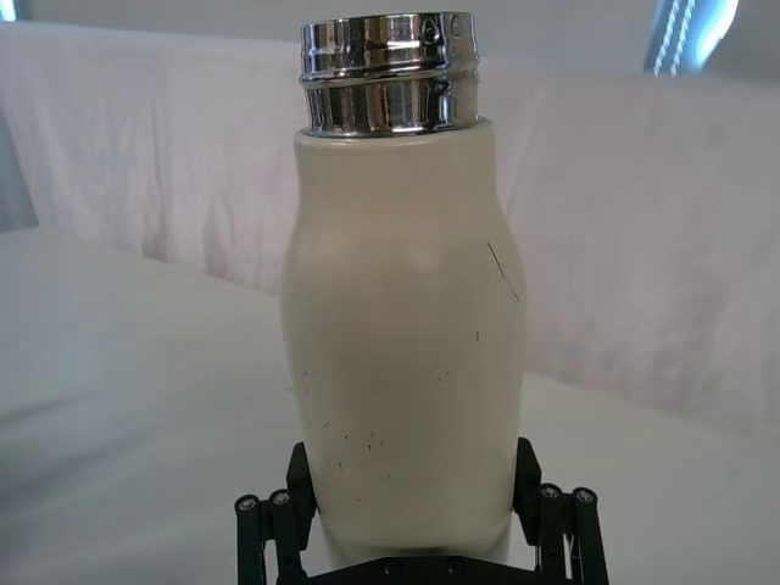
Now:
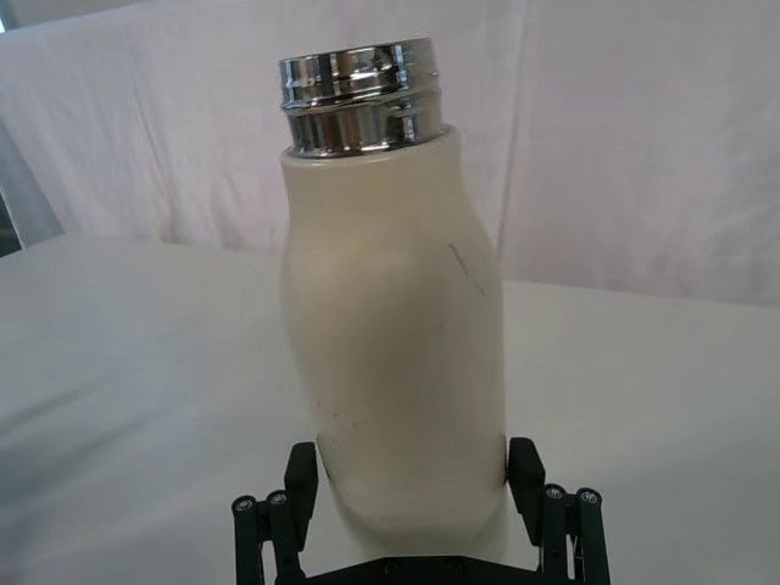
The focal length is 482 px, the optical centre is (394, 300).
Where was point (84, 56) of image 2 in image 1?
[110, 68]
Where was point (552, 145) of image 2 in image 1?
[536, 247]
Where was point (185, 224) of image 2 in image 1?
[173, 242]
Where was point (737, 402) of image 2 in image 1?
[663, 502]
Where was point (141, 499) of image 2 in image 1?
[131, 523]
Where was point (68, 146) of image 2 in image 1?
[68, 144]
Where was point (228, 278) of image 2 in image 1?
[215, 307]
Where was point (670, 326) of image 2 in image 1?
[615, 424]
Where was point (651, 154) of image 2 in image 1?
[616, 272]
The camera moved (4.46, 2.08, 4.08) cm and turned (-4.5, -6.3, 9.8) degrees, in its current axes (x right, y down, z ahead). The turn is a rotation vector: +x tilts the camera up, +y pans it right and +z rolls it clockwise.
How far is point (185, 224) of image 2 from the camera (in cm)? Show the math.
In image 1: (173, 242)
Lens distortion: small
Corrected for the turn = (173, 242) rotated by (4.5, 6.3, -9.8) degrees = (223, 240)
Parallax in x = 223 − 185 = 38 px
Pixels from centre = 223 − 394 = -171 px
Depth = (focal length × move right − pixels from centre × move ahead) ÷ parallax = (482 × 4.46 − (-171) × 4.08) ÷ 38 = (2149.72 − (-697.68)) ÷ 38 = 2847.4 ÷ 38 = 74.9 cm
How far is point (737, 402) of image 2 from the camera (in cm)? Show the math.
In image 1: (663, 502)
Lens distortion: small
Corrected for the turn = (663, 502) rotated by (4.5, 6.3, -9.8) degrees = (758, 417)
Parallax in x = 758 − 737 = 21 px
Pixels from centre = 758 − 394 = 364 px
Depth = (focal length × move right − pixels from centre × move ahead) ÷ parallax = (482 × 4.46 − 364 × 4.08) ÷ 21 = (2149.72 − 1485.12) ÷ 21 = 664.6 ÷ 21 = 31.6 cm
